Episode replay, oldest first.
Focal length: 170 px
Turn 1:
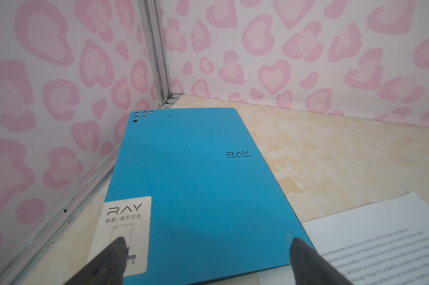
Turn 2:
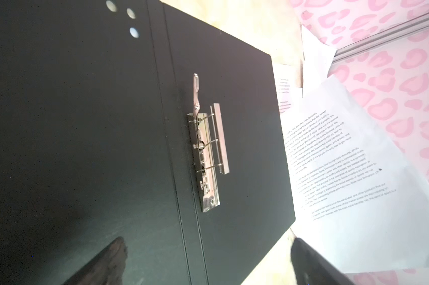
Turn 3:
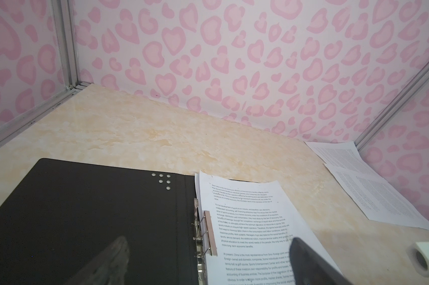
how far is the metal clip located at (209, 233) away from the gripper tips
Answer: 7.0 inches
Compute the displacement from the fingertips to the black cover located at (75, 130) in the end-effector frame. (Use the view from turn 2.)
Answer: left by 3.3 inches, then up by 1.9 inches, then forward by 1.7 inches
